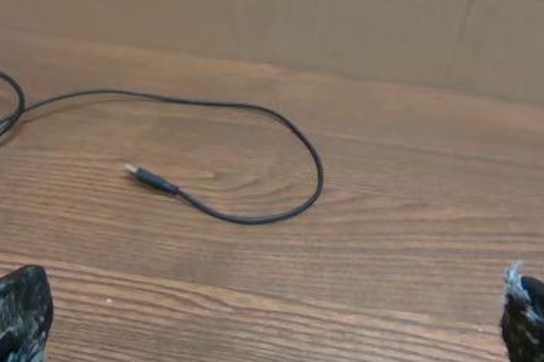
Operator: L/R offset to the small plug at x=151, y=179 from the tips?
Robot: 4.2 inches left
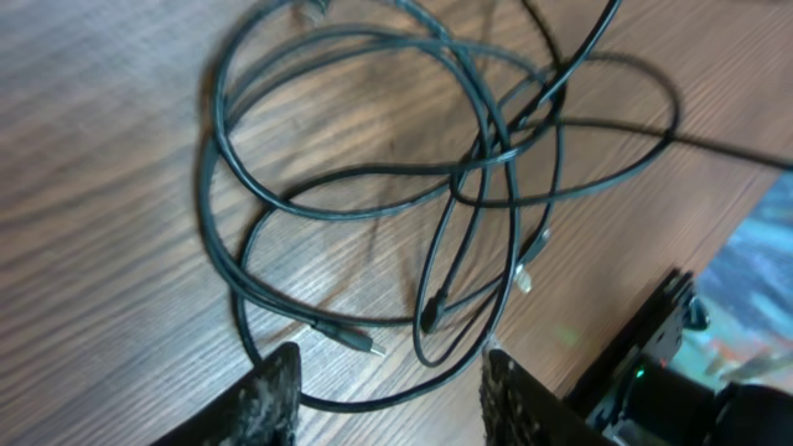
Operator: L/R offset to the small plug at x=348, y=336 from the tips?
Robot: 1.1 inches left
